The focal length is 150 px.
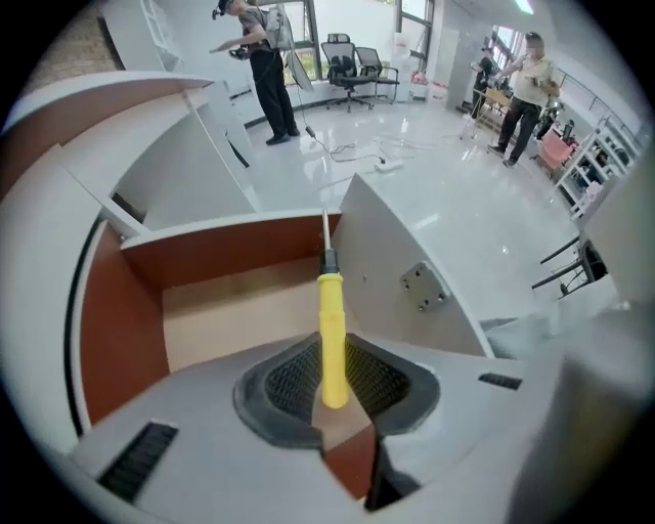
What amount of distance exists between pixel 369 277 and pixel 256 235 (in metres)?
0.159

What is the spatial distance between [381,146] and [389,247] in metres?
1.509

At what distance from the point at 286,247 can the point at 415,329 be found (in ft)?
0.684

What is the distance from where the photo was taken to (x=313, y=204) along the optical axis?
92.5 cm

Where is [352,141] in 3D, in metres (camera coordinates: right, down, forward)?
(0.213, -1.155, 1.237)

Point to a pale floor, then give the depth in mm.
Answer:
(221,306), 203 mm

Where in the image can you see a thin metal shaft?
(326,231)

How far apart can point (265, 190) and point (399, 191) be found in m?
0.936

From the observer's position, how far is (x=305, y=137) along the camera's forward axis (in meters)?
1.346

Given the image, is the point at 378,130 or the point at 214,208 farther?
the point at 378,130

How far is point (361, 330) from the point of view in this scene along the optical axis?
223 millimetres

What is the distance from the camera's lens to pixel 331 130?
54.55 inches

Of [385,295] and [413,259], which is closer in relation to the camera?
[413,259]

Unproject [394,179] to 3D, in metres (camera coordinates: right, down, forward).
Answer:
(0.454, -0.592, 0.967)

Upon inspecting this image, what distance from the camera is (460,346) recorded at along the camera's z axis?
0.103 m

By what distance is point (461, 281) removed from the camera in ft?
2.112

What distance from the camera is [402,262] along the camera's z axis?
148 mm

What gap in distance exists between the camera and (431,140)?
123.9cm
